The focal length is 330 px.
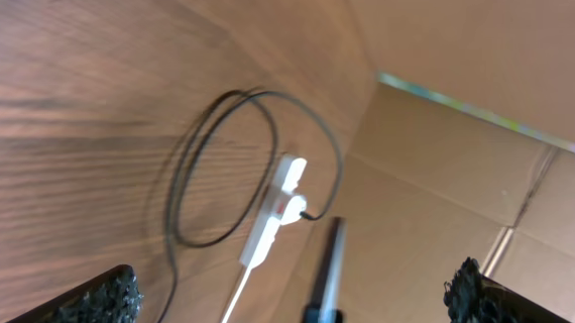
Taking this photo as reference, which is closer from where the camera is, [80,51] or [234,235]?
[80,51]

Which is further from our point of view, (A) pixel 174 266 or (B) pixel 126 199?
(A) pixel 174 266

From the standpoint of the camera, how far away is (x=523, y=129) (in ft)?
2.386

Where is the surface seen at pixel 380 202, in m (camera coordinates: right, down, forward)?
(0.247, 0.108, 0.855)

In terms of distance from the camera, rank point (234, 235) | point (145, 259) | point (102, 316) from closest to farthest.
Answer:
1. point (102, 316)
2. point (145, 259)
3. point (234, 235)

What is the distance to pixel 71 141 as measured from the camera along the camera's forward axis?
226 millimetres

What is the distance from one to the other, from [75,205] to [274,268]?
1.889 ft

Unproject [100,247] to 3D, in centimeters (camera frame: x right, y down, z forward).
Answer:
(-16.1, 7.5, 28.7)

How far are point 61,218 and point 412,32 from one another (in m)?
0.526

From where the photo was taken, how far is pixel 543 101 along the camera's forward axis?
540 millimetres

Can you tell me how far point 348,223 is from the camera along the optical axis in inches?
34.89

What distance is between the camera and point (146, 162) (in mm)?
292

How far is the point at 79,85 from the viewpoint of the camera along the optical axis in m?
0.215

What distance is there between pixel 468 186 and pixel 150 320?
72.5 centimetres

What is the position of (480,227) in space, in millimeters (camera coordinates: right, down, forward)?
(463, 158, 759)

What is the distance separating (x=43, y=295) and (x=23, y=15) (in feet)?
0.666

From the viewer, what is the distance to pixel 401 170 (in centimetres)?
83.9

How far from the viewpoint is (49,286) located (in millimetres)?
259

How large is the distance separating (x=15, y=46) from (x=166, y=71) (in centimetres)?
10.3

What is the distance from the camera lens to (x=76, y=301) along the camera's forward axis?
7.2cm

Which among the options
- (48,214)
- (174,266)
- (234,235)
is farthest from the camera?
(234,235)

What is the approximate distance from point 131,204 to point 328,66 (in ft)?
1.246

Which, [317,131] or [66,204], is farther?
[317,131]
